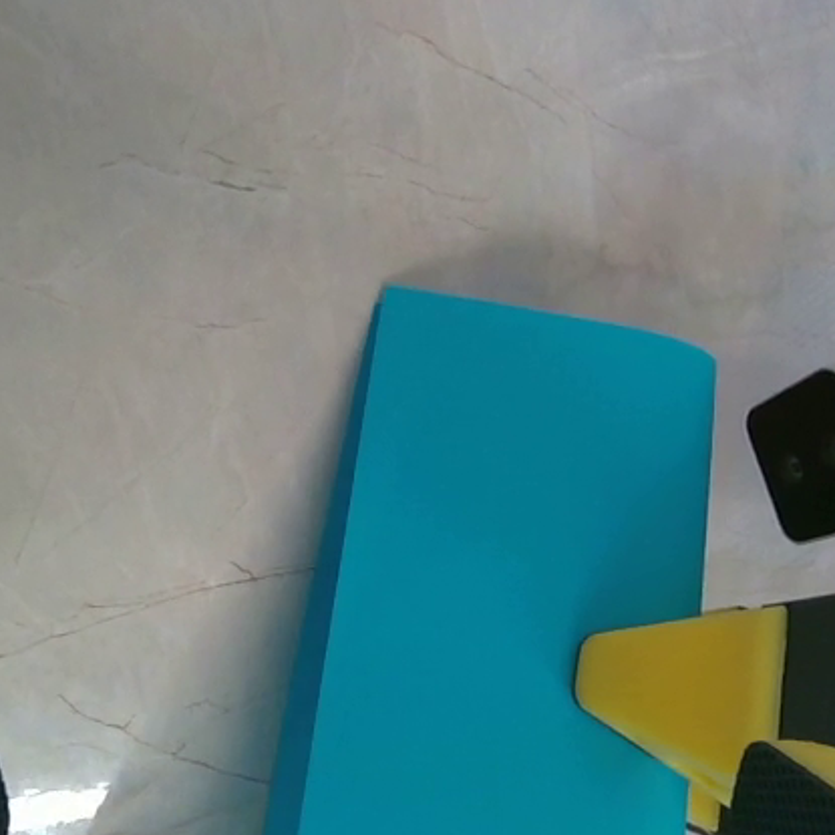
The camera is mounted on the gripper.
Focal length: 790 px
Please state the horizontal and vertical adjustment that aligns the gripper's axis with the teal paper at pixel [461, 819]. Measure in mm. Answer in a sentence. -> Shift it 20 mm to the right and 57 mm down.
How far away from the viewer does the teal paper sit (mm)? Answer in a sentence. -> The depth is 158 mm.
